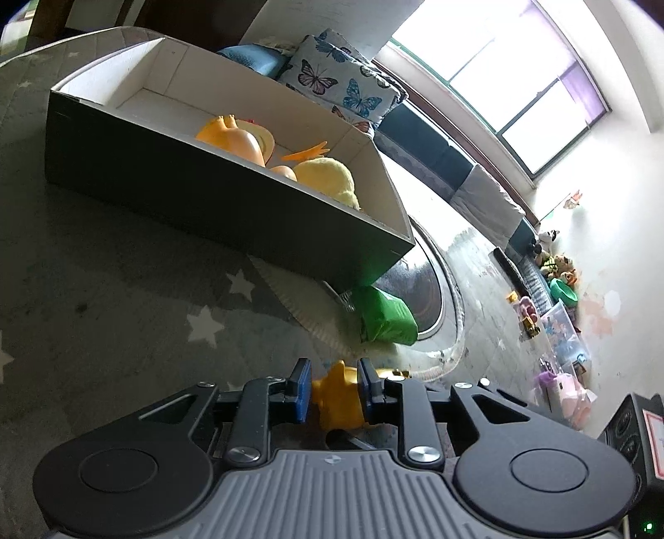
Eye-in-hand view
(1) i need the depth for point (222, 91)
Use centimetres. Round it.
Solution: About 26 centimetres.
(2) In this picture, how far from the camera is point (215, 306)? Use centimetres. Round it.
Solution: About 18 centimetres.
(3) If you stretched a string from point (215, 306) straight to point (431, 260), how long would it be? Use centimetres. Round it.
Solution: About 33 centimetres.
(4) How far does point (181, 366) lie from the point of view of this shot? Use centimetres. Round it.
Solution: About 14 centimetres.
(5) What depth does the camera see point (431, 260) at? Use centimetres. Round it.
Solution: About 42 centimetres.
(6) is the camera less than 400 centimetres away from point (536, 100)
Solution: Yes.
